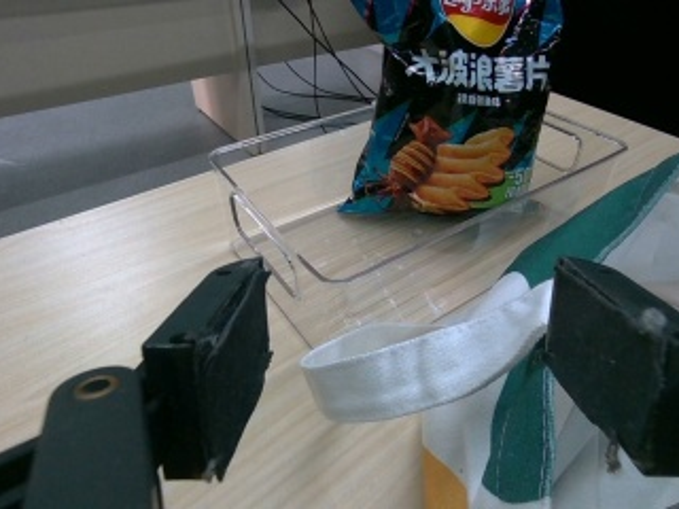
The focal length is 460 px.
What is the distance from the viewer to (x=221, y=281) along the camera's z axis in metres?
0.088

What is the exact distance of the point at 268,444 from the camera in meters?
0.236

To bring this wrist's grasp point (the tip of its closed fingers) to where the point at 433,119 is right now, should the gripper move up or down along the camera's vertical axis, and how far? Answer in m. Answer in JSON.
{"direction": "up", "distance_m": 0.097}

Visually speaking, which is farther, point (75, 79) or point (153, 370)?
point (75, 79)

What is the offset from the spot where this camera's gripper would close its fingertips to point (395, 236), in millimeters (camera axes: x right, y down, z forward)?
(28, -22, 253)

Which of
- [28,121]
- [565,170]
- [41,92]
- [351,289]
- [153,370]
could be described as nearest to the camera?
[153,370]

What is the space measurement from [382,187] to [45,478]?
303mm

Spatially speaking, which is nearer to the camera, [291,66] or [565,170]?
[565,170]

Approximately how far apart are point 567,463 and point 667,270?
0.401ft

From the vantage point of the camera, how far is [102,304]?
31.2 cm

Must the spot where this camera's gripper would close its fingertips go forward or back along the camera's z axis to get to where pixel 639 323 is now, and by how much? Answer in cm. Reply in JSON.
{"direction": "back", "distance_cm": 4.4}

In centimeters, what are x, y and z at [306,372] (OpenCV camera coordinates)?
(-1.3, 4.7, 18.4)

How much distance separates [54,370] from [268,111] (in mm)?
1904

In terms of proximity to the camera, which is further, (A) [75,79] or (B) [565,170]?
(A) [75,79]

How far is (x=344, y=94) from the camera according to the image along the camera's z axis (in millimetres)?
2137

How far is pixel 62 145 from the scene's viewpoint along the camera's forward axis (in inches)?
71.74

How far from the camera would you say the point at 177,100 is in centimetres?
216.5

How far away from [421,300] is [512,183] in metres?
0.110

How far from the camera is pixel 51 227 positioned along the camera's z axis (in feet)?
1.224

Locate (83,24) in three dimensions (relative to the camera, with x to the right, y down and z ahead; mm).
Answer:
(-667, -604, 1252)

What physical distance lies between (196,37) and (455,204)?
1.365 m

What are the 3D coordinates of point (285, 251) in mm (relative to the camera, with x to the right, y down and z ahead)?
(-27, -2, 240)

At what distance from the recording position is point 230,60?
153.7cm

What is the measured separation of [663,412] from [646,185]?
0.423 feet

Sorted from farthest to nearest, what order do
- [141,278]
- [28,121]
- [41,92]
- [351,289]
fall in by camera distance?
[28,121] → [41,92] → [141,278] → [351,289]

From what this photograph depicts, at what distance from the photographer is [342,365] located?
166 millimetres

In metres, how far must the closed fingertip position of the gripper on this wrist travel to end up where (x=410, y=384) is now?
0.054
